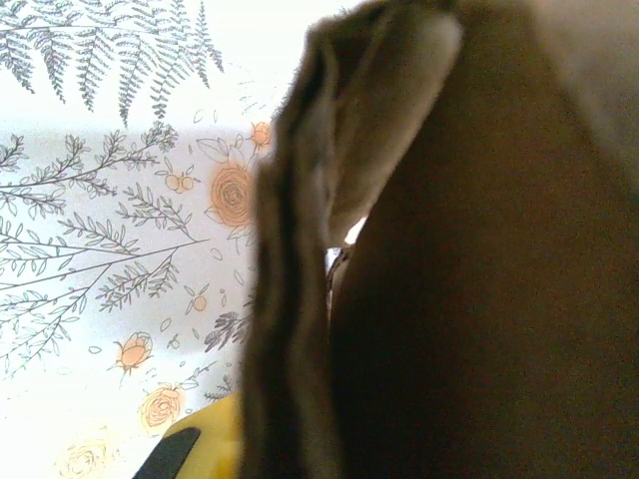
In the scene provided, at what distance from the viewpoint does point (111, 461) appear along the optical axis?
0.201m

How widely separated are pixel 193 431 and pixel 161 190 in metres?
0.191

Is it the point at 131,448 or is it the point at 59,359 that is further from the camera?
the point at 131,448

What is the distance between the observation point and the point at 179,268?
23.7 centimetres

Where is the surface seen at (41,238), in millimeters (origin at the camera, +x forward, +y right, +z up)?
(181, -132, 1)

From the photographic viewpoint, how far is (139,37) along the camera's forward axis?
0.222 metres

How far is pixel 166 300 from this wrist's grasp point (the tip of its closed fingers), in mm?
165

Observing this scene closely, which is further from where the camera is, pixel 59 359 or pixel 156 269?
pixel 156 269

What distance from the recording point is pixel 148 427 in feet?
0.712

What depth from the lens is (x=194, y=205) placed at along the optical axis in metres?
0.247

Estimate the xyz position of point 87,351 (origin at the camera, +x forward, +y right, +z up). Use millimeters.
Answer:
(194, -119, -56)

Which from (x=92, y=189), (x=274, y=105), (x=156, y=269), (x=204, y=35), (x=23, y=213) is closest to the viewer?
(x=23, y=213)

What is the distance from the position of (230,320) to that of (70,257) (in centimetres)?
10.8

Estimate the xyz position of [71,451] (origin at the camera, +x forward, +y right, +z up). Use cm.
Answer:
(18.7, -12.2, -10.3)

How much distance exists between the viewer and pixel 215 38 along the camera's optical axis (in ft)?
0.869

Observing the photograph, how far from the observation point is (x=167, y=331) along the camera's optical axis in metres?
0.229

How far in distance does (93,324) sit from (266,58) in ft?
0.740

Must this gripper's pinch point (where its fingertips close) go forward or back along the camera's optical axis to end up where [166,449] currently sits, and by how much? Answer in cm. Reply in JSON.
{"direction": "back", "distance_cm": 3.5}

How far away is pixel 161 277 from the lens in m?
0.227

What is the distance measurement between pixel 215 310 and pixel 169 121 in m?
0.123

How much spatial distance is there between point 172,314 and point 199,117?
0.127 m

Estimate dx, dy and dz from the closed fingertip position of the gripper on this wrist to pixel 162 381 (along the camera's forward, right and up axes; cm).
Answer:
(13.1, -9.5, -4.8)

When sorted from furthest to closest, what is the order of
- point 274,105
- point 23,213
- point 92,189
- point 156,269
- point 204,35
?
1. point 274,105
2. point 204,35
3. point 156,269
4. point 92,189
5. point 23,213

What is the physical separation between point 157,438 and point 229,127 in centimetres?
20.2

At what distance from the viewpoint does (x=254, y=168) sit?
11.36 inches

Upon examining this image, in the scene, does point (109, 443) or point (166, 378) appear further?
point (166, 378)

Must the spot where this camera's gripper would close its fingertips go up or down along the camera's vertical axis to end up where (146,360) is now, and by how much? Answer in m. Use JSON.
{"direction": "down", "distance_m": 0.034}
